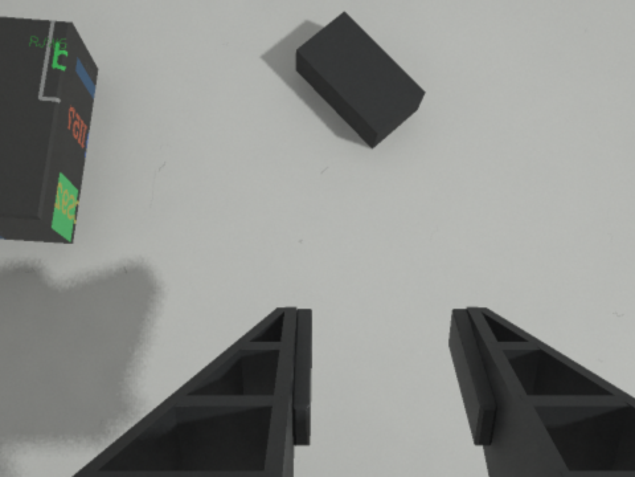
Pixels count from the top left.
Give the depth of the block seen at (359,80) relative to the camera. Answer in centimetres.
About 19.9 centimeters from the camera.
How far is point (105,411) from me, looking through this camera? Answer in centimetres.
Somewhere near 18.6 centimeters.
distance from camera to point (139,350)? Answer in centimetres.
It's roughly 19.0 centimeters from the lens.
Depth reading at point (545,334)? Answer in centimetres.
It's roughly 19.7 centimeters from the lens.
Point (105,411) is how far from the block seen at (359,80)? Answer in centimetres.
My estimate is 11.6 centimeters.
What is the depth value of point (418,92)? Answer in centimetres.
Somewhere near 19.9 centimeters.
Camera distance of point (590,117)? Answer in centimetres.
Estimated at 21.3 centimeters.
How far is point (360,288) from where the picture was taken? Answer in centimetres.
Close to 19.7 centimeters.
